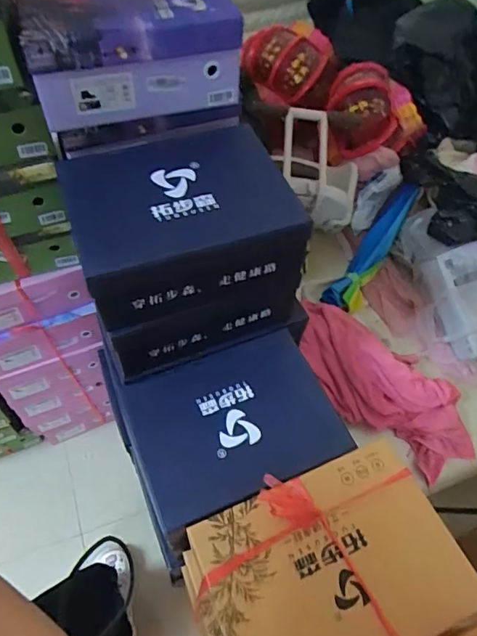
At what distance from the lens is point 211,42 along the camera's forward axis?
650mm

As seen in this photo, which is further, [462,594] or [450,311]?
[450,311]

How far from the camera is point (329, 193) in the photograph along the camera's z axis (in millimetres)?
1163

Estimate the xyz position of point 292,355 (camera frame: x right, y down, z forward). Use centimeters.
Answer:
(8.6, 6.1, 78.3)

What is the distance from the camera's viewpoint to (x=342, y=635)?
1.817 ft

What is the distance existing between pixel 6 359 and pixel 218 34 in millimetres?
736

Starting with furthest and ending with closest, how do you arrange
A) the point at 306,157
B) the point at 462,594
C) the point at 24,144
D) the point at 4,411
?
the point at 306,157, the point at 4,411, the point at 24,144, the point at 462,594

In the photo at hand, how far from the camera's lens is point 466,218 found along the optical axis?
3.518 ft

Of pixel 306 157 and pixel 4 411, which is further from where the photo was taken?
pixel 306 157

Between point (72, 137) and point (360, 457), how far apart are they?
1.987 feet

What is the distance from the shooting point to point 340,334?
3.414 ft

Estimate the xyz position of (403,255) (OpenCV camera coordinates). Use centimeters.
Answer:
(38.5, -14.4, 114.9)

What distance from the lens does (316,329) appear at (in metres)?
1.044

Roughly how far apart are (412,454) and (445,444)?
2.99 inches

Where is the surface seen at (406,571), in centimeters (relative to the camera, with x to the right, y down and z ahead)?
(20.8, 31.5, 60.1)

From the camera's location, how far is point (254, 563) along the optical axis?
1.948 ft

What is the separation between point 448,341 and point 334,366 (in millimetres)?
288

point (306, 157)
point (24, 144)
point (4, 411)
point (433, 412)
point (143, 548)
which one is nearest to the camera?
point (24, 144)

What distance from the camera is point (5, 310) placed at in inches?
36.07

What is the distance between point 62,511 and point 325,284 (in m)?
0.949

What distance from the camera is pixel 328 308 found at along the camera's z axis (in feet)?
3.659

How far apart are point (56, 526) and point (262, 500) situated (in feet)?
3.036
